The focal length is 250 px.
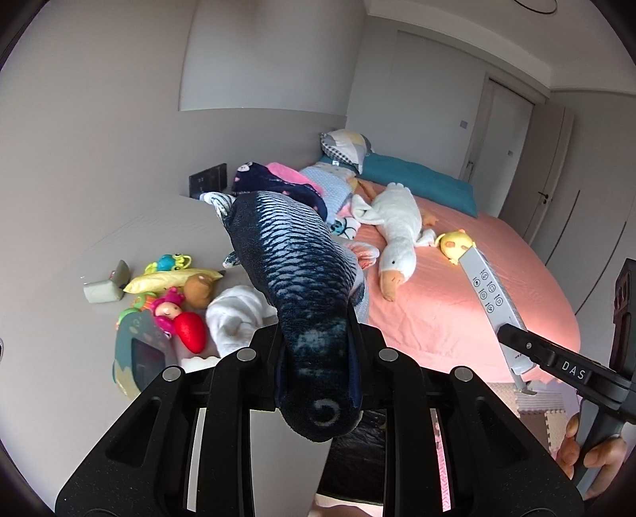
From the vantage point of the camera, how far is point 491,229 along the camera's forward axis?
5.334 feet

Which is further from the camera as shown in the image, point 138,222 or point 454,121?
point 454,121

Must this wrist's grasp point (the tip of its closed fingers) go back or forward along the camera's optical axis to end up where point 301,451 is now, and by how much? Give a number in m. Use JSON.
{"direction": "forward", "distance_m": 0.036}

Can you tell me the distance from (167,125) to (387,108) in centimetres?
270.1

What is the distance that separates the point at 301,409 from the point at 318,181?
1.104 metres

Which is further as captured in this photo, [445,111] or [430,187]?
[445,111]

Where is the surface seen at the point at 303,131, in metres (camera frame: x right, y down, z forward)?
(-0.092, -0.723, 1.324)

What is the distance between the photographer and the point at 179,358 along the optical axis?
0.707 ft

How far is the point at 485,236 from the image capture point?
1.471m

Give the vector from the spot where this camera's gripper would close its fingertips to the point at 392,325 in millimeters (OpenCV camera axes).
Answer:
(285, 247, 776)

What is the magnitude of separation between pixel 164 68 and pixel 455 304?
1.159 meters

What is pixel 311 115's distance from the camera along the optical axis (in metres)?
1.368

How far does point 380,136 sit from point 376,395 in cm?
303.5

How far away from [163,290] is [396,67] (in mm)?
3067

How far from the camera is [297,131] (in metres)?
1.223

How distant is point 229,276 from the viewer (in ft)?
1.126

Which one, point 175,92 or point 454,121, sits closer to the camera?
point 175,92

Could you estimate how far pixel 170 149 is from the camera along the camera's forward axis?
463 millimetres

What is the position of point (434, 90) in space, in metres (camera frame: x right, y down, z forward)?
(1.339, -1.903, 2.171)

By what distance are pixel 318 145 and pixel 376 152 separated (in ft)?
4.199

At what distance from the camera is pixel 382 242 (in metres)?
1.065

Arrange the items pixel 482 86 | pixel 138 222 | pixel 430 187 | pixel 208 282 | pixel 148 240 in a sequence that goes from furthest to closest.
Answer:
1. pixel 482 86
2. pixel 430 187
3. pixel 138 222
4. pixel 148 240
5. pixel 208 282

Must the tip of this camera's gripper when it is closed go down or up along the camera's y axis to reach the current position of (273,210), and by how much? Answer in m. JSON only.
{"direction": "up", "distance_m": 0.055}

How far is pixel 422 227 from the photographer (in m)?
1.330

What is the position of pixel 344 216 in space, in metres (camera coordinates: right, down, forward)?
(0.108, -0.160, 1.052)

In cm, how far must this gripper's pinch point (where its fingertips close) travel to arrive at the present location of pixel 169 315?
18.9

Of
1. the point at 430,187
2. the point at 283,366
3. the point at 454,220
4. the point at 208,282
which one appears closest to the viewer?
the point at 283,366
